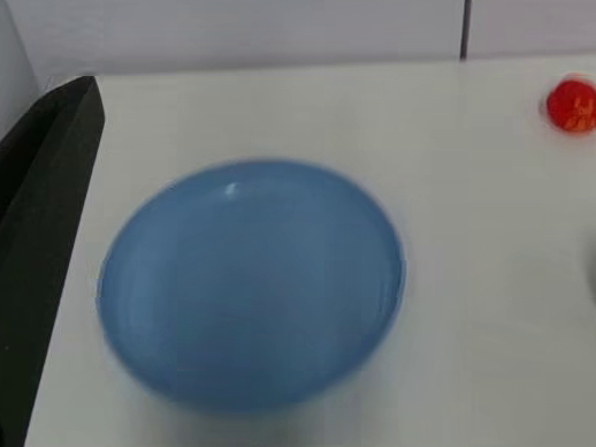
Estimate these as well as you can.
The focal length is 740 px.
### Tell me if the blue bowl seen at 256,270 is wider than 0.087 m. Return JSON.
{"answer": true}

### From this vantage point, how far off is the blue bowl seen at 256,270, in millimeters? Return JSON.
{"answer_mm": 510}

